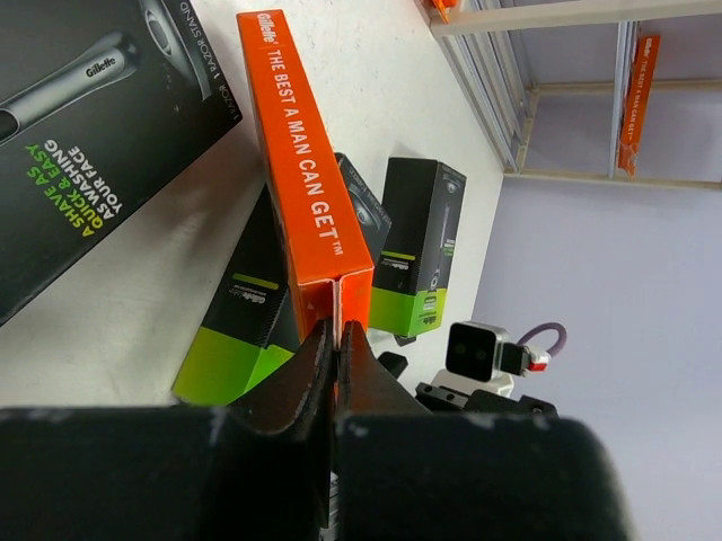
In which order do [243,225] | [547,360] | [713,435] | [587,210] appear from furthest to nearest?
[587,210] → [713,435] → [547,360] → [243,225]

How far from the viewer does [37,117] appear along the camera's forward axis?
14.2 cm

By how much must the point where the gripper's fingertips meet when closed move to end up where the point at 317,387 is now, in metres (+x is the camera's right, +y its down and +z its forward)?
(-0.003, 0.005, -0.062)

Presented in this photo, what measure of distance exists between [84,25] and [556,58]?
2.693 feet

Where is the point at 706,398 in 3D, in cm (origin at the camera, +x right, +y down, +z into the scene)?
(56.6, 20.0, 71.3)

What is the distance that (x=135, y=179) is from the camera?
0.17 metres

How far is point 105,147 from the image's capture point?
0.16 metres

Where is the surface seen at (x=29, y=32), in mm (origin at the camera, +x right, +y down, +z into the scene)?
(-101, -75, 135)

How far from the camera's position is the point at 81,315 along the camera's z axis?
0.22 meters

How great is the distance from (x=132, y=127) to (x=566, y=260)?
0.83 m

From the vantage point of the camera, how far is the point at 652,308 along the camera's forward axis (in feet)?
2.51

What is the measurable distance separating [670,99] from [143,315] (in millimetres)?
938

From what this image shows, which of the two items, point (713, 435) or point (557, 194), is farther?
point (557, 194)

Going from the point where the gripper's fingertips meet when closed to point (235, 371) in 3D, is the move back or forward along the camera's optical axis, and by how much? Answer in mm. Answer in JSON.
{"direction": "forward", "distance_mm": 111}

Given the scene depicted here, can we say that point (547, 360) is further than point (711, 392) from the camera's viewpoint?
No

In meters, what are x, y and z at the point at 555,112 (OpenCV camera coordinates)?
(0.387, -0.321, 0.864)

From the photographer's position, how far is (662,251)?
77.2cm

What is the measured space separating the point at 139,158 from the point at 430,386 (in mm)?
257

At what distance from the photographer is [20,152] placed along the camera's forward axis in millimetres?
140

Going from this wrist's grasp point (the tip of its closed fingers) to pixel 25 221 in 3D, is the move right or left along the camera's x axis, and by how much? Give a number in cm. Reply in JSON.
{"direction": "left", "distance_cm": 10.5}

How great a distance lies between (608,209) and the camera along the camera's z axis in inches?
32.39

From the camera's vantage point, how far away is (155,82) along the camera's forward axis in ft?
0.57

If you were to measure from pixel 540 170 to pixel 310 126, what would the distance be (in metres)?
0.78

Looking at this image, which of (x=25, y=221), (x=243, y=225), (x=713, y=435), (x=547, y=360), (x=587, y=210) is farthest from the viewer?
(x=587, y=210)

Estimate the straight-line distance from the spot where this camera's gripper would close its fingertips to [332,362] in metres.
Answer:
0.04

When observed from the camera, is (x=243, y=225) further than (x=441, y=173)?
No

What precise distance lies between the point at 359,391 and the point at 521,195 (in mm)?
900
